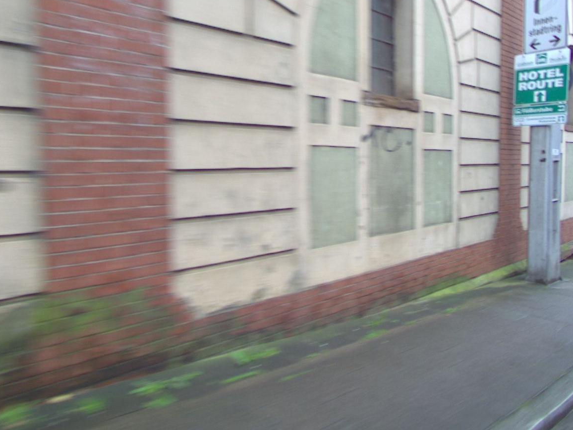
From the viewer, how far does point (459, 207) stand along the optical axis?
6.87 m

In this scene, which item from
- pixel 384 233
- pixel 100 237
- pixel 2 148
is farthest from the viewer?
pixel 384 233

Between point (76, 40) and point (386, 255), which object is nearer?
point (76, 40)

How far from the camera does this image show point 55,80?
2.87 meters

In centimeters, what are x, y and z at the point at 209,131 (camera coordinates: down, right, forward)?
(-62, -59, 375)

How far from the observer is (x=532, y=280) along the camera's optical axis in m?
7.77

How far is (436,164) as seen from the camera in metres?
6.41

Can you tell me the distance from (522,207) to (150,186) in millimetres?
7069

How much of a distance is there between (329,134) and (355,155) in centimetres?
48

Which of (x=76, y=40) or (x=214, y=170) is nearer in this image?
(x=76, y=40)

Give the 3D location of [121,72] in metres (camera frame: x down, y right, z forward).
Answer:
(-0.91, -1.10, 3.17)

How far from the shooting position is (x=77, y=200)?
3.04 metres

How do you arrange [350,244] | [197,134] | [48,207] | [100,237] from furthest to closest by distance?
[350,244]
[197,134]
[100,237]
[48,207]

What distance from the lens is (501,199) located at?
7869mm

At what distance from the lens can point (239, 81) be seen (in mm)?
3949

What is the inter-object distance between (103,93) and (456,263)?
17.4 ft

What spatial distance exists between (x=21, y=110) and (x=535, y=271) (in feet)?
24.7

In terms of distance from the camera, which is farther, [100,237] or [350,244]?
[350,244]

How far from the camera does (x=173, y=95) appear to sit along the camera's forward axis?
3502mm

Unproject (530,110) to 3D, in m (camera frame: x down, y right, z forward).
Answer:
(-1.54, 3.71, 7.65)

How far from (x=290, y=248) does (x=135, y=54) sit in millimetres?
2134

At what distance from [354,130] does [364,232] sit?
106cm

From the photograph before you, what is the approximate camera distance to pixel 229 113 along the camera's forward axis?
390 cm
